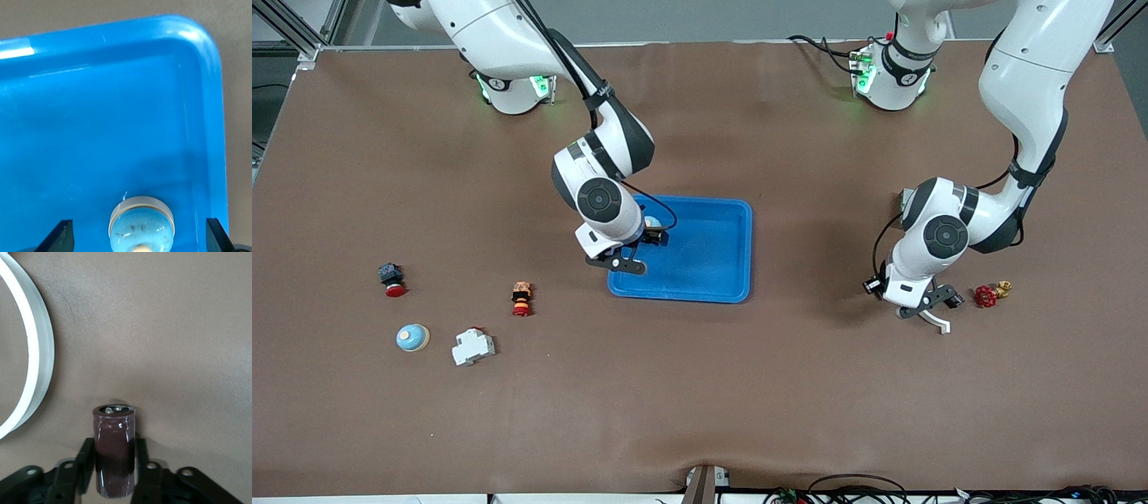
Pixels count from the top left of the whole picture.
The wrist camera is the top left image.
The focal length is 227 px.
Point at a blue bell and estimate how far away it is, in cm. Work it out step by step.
Pixel: (142, 231)
Edge pixels: (108, 231), (174, 231)
Apparent span = 174 - 108 = 66 px
Physical span: about 6.0 cm
Distance = focal length * physical span / apparent span = 227 * 6.0 / 66 = 20.6 cm
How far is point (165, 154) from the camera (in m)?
0.20
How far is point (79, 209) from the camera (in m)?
0.22
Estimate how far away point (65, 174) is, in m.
0.21
